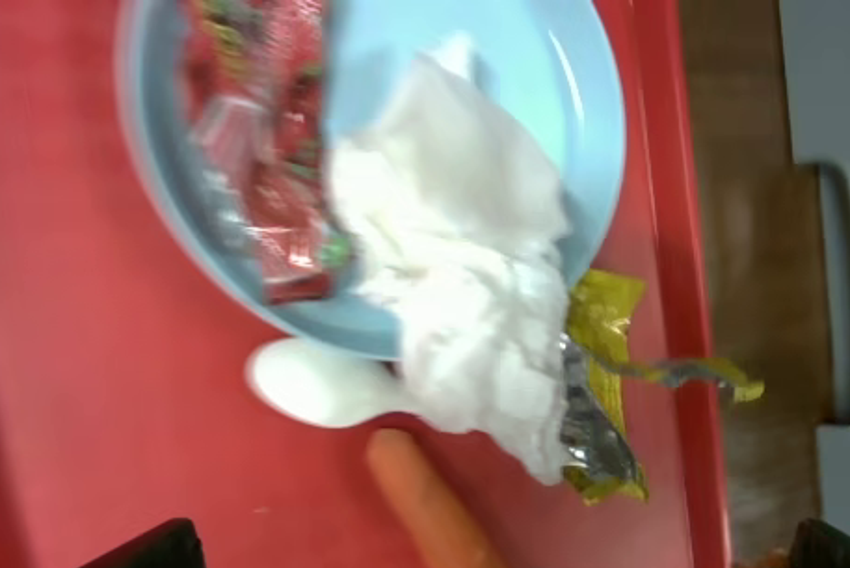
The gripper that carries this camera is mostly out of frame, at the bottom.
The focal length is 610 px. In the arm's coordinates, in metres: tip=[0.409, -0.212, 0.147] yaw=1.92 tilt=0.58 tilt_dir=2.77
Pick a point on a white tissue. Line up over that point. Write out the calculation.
White tissue: pixel (445, 175)
Spot straight below the gripper: (344, 412)
Error right in the picture ≈ 0.025 m
Error up in the picture ≈ 0.083 m
Picture right, in the arm's axes = (cos(yaw), sin(yaw)) = (cos(1.92), sin(1.92)) = (-0.342, 0.940)
Picture up, in the arm's axes = (-sin(yaw), cos(yaw)) = (-0.940, -0.342)
Move = error right · picture right + error up · picture up = 0.025 · (-0.342, 0.940) + 0.083 · (-0.940, -0.342) = (-0.087, -0.005) m
New position = tip + move = (0.409, -0.212) + (-0.087, -0.005) = (0.322, -0.217) m
Length of the move = √((-0.087)² + (-0.005)²) = 0.087 m
Already lined up (within 0.02 m)? 0.087 ≥ 0.02, so no
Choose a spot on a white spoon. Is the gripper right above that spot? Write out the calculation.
White spoon: pixel (333, 390)
Spot straight below the gripper: (344, 412)
Error right in the picture ≈ -0.004 m
Error up in the picture ≈ 0.009 m
Picture right, in the arm's axes = (cos(yaw), sin(yaw)) = (cos(1.92), sin(1.92)) = (-0.342, 0.940)
Picture up, in the arm's axes = (-sin(yaw), cos(yaw)) = (-0.940, -0.342)
Move = error right · picture right + error up · picture up = -0.004 · (-0.342, 0.940) + 0.009 · (-0.940, -0.342) = (-0.007, -0.007) m
New position = tip + move = (0.409, -0.212) + (-0.007, -0.007) = (0.402, -0.219) m
Length of the move = √((-0.007)² + (-0.007)²) = 0.010 m
Lined up (within 0.02 m)? 0.010 < 0.02, so yes
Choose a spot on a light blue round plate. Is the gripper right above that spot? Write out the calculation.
Light blue round plate: pixel (547, 64)
Spot straight below the gripper: (344, 412)
Error right in the picture ≈ 0.085 m
Error up in the picture ≈ 0.146 m
Picture right, in the arm's axes = (cos(yaw), sin(yaw)) = (cos(1.92), sin(1.92)) = (-0.342, 0.940)
Picture up, in the arm's axes = (-sin(yaw), cos(yaw)) = (-0.940, -0.342)
Move = error right · picture right + error up · picture up = 0.085 · (-0.342, 0.940) + 0.146 · (-0.940, -0.342) = (-0.166, 0.030) m
New position = tip + move = (0.409, -0.212) + (-0.166, 0.030) = (0.243, -0.182) m
Length of the move = √((-0.166)² + 0.030²) = 0.169 m
Lined up (within 0.02 m)? 0.169 ≥ 0.02, so no
